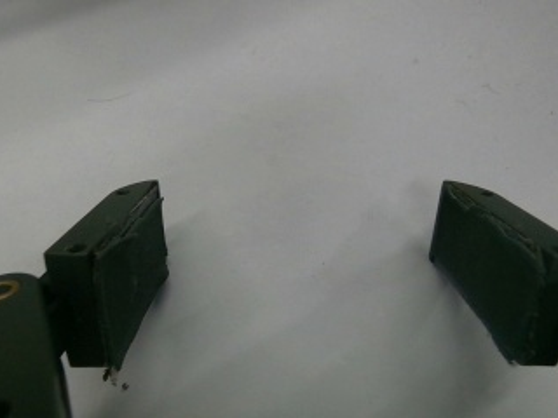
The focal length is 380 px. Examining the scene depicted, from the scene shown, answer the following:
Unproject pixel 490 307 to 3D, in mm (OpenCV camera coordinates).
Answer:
(43, 20, 78)

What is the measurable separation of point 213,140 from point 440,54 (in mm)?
92

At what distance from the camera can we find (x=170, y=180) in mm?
118

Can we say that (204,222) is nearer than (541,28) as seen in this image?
Yes

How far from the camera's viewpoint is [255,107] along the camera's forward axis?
0.430 feet

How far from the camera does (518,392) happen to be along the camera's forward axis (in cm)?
9.1

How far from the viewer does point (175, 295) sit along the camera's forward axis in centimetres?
10.2

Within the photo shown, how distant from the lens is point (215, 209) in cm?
11.3

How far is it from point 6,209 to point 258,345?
0.282 ft

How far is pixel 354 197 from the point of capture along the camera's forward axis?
0.12 metres

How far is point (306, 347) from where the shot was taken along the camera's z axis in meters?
0.10

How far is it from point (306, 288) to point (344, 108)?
2.54 inches

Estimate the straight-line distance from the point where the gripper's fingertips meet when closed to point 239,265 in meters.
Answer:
0.03

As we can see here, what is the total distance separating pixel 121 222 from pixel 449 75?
0.12m

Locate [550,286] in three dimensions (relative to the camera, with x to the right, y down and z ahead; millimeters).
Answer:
(47, 13, 65)

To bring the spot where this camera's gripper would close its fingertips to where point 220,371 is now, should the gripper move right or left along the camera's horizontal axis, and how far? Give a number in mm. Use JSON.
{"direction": "left", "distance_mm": 18}

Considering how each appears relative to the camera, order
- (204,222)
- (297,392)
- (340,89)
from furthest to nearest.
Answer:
(340,89) > (204,222) > (297,392)

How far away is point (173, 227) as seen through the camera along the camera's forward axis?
0.363 feet

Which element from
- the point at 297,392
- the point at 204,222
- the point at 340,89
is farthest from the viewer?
the point at 340,89

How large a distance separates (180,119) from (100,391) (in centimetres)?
8.4

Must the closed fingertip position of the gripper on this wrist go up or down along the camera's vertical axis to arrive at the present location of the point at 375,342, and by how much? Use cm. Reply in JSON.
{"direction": "down", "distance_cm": 3.9}

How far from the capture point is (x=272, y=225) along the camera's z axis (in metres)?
0.11

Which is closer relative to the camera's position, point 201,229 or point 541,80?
point 201,229

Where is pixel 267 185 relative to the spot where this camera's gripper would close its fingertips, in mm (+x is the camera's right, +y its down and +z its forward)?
(-7, -3, 9)

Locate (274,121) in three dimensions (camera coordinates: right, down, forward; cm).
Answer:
(-0.1, -3.0, 12.8)

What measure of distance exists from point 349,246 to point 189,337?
0.05 m

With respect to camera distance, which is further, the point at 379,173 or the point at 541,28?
the point at 541,28
